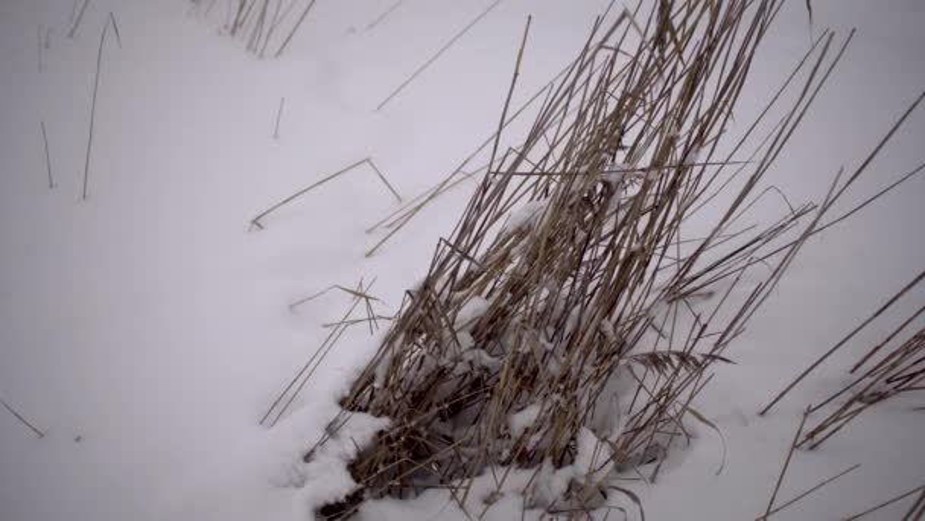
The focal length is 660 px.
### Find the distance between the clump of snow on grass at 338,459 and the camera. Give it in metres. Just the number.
0.565

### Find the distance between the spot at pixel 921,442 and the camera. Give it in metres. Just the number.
0.637

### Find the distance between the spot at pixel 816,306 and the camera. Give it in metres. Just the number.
0.765

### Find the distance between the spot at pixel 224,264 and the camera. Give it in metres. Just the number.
0.789

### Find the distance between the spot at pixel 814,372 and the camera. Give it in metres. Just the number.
0.690

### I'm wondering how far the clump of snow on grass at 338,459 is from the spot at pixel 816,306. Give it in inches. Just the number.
22.3

